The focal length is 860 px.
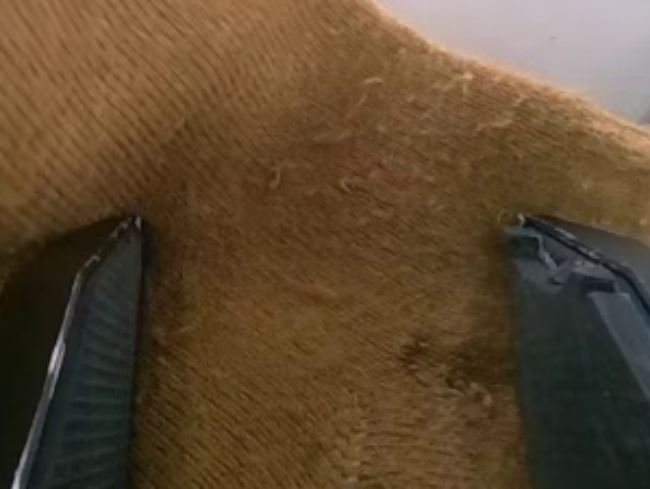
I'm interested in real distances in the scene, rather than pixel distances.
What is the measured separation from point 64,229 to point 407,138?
40 mm

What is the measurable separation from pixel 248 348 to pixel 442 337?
22 mm

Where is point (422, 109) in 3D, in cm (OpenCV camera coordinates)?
(1.1, -1.6, 10.0)

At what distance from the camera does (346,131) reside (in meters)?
0.100

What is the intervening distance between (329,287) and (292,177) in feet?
0.044

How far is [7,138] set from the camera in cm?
8.0

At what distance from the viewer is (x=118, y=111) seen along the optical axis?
89mm

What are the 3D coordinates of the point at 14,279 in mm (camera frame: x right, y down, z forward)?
(-28, 3, 75)

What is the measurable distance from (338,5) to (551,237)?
37 mm

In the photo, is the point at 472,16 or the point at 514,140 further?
the point at 472,16

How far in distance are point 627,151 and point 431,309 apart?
0.029 meters

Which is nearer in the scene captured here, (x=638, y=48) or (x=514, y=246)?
(x=514, y=246)

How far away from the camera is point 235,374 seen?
94 millimetres

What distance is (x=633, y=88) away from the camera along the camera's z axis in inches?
5.42

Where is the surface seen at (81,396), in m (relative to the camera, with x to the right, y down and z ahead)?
(-0.020, 0.012, 0.069)

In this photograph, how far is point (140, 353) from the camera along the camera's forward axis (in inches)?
3.64

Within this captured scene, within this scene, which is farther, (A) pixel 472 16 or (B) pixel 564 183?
(A) pixel 472 16

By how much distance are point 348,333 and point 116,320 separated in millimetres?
29

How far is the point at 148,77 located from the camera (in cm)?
9.1

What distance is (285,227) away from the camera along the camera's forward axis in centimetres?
9.9

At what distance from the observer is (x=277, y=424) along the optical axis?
0.303ft
